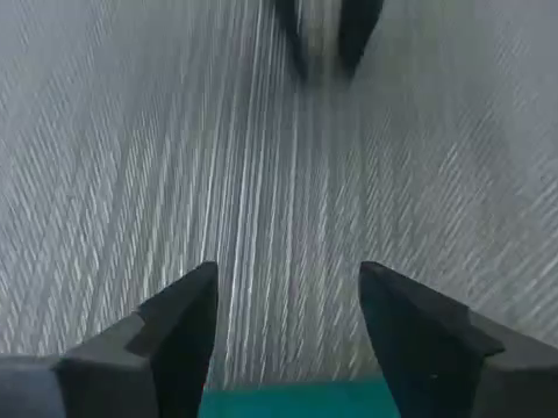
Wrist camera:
Which one is farther, camera-wise: point (2, 164) or point (548, 372)?
point (2, 164)
Pick the nearer of point (395, 34) and point (326, 192).
point (326, 192)
Can you estimate how far point (2, 164) is from point (357, 388)?
6.9 in
What is the depth value of point (8, 184)?
6.1 in
Depth estimate for point (357, 388), please.
5.7 in
Checking: how far is point (401, 258) from my camera right now?
6.2 in
Checking: how far is point (326, 192) from point (8, 184)?
5.4 in
